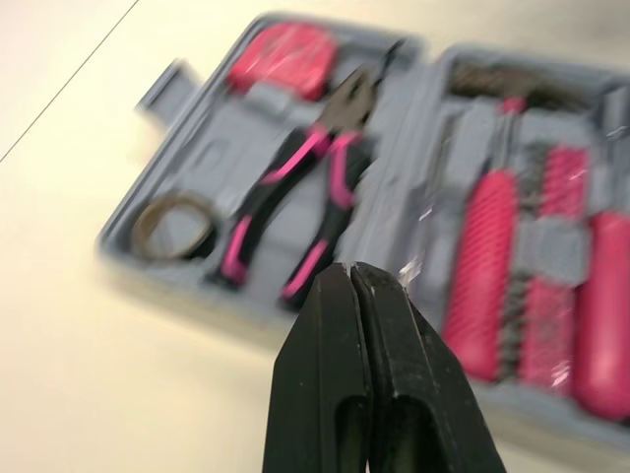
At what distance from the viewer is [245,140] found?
8.77 inches

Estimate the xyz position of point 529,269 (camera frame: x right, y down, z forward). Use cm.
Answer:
(9.0, 1.3, 16.4)

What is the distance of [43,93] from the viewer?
0.900 feet

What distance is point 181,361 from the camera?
0.174m

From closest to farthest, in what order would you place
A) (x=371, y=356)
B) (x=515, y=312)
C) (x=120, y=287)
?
(x=371, y=356) → (x=515, y=312) → (x=120, y=287)

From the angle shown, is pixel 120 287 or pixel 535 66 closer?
pixel 120 287

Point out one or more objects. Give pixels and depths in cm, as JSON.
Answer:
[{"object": "pliers", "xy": [340, 186], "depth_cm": 18.9}]

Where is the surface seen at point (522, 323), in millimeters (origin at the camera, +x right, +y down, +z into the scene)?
(84, 35, 157)

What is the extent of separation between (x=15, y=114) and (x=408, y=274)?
0.287 meters

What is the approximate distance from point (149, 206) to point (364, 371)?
16.7 cm

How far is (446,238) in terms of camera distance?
18.2 cm

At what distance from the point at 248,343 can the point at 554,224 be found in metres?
0.148

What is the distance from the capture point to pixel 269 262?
187mm

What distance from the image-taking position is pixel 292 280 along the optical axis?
0.168 m

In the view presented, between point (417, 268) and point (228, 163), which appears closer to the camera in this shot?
point (417, 268)

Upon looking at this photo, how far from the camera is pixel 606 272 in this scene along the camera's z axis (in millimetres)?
157

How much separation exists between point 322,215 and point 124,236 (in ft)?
0.316

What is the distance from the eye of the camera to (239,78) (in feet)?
0.775
